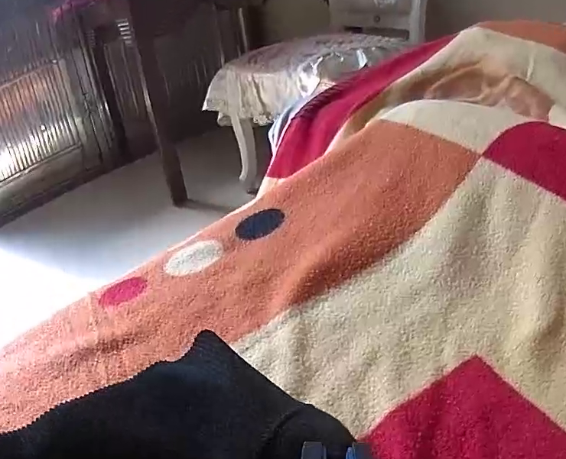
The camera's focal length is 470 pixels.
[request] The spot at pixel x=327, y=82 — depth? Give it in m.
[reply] Roughly 1.056 metres from the viewpoint.
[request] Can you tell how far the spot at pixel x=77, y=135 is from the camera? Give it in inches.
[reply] About 82.4 inches.
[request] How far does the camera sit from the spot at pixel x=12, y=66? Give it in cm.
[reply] About 180.5 centimetres.
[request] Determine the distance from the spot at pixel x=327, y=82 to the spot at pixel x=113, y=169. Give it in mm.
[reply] Looks like 1433 millimetres.
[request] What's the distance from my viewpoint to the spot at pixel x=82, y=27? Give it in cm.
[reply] Its depth is about 190.2 centimetres.
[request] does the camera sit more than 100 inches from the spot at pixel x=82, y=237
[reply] no
